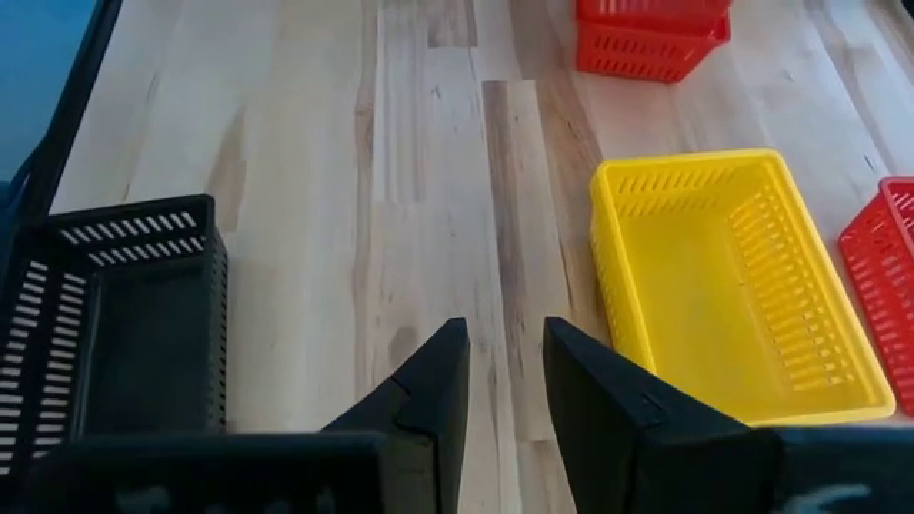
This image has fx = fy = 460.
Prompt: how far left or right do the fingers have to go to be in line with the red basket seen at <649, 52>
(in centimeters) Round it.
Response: Right 13 cm

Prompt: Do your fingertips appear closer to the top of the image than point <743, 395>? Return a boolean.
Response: True

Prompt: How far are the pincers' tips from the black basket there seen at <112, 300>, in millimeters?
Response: 298 mm

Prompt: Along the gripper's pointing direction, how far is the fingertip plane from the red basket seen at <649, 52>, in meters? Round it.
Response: 0.30 m

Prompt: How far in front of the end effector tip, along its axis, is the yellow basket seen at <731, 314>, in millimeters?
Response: 175 mm

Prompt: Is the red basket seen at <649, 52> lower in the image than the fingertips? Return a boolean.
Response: False

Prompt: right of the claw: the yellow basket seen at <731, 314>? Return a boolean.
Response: True

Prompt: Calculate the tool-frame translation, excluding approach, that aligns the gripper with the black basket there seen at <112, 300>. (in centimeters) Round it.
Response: Left 24 cm and down 7 cm

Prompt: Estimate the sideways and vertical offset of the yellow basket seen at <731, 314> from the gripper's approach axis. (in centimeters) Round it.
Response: Right 16 cm and down 9 cm

